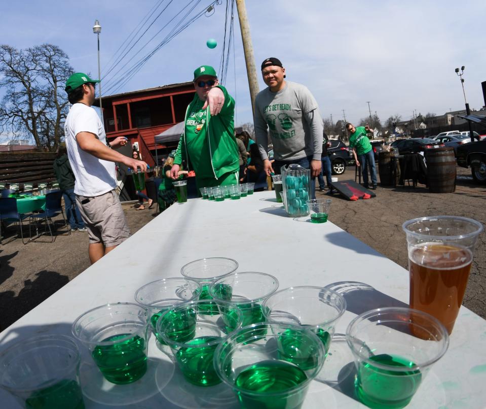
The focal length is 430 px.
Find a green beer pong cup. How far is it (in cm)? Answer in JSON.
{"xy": [197, 338], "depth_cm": 51.0}
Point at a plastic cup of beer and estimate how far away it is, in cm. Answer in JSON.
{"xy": [440, 263], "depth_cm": 49.4}
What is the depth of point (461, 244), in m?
0.498
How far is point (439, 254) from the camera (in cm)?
49.8
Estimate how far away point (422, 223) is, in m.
0.531
